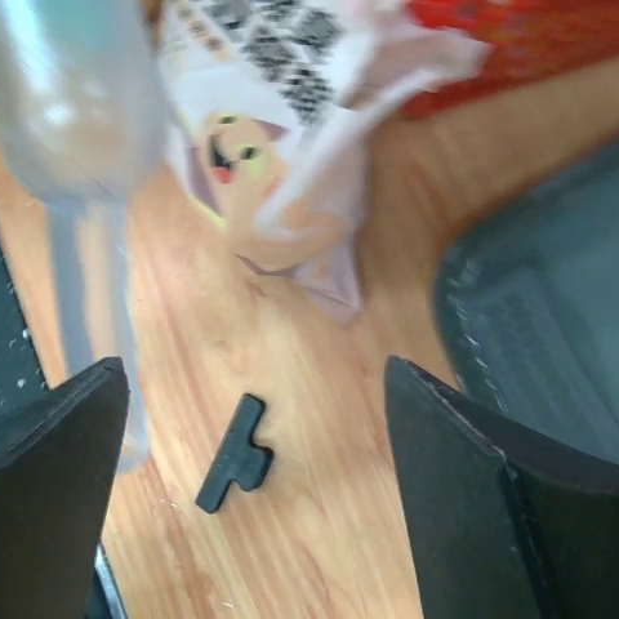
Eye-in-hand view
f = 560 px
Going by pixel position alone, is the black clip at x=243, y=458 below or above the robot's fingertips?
In the image, the black clip at x=243, y=458 is below the robot's fingertips.
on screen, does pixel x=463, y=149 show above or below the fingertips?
In the photo, pixel x=463, y=149 is above the fingertips.
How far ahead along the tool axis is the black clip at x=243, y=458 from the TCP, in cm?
It's 10.9 centimetres.
